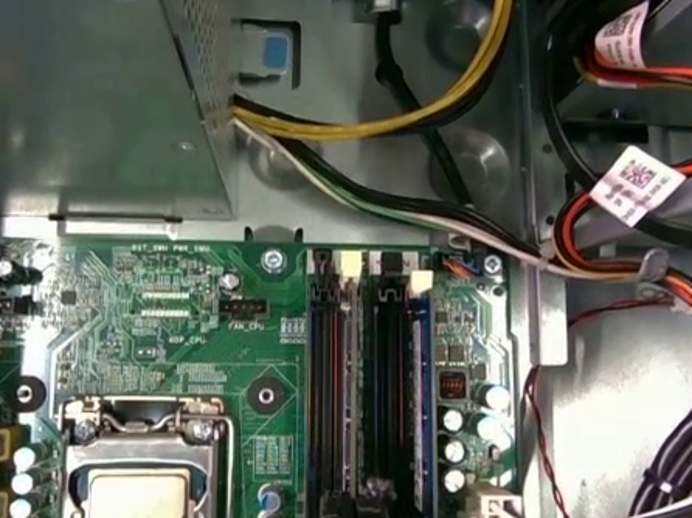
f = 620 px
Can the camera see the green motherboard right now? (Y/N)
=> Y
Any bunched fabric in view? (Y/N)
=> N
